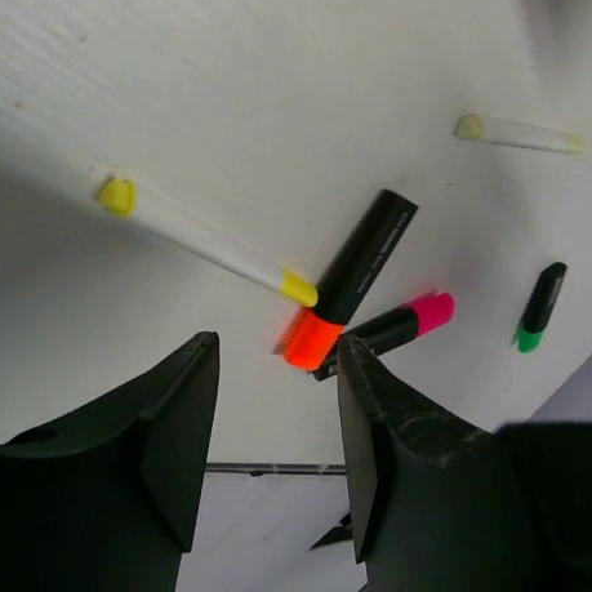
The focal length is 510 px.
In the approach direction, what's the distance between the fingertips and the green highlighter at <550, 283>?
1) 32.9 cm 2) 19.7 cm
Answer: 2)
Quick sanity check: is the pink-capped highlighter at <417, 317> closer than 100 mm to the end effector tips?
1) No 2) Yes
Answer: 1)
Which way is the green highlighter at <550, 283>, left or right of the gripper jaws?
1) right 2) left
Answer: 1)
